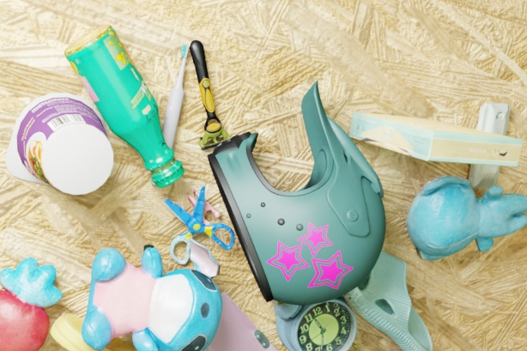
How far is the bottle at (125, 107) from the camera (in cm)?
98.1
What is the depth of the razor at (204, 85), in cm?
103.9
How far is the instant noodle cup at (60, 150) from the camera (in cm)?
94.6
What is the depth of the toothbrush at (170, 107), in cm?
103.2
